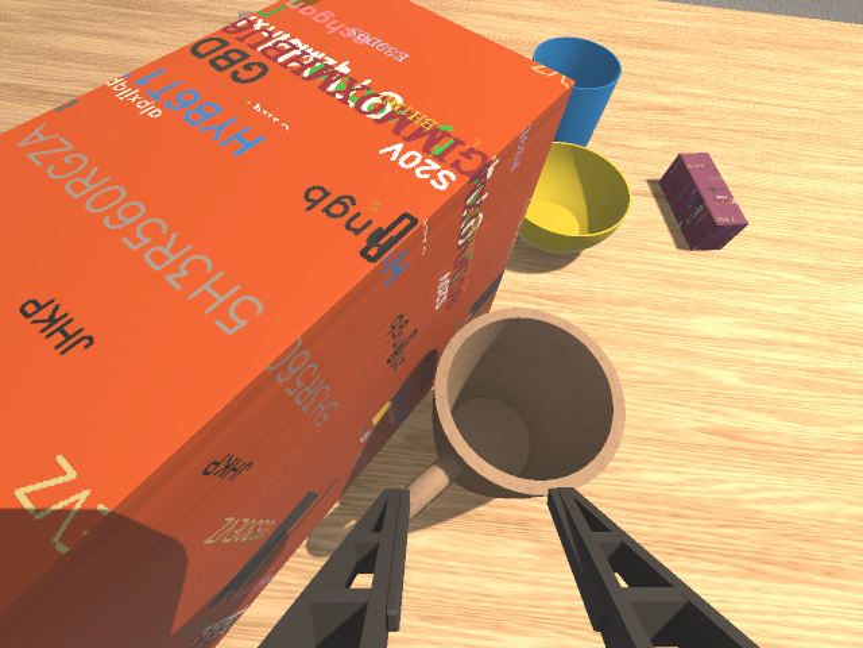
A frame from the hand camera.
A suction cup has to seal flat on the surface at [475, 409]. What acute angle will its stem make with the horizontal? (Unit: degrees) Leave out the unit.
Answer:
90
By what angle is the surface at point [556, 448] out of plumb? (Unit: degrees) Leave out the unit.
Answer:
4
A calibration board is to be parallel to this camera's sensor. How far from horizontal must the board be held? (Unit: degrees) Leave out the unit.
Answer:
27
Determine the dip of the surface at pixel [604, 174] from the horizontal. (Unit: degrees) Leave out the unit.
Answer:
82
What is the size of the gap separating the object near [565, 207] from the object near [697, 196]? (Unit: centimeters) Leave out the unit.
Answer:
6.6
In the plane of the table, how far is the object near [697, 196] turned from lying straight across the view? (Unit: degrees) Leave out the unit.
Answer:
85
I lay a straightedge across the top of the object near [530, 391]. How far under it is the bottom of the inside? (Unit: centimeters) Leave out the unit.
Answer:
9.5
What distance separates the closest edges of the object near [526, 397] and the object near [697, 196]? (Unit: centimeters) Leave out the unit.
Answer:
19.3
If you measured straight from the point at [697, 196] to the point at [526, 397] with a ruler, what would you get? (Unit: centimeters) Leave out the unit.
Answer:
21.8
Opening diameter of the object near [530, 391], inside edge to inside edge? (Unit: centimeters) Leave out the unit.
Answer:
6.4
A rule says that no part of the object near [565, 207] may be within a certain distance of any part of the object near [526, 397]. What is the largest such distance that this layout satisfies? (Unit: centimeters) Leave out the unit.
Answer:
9.7
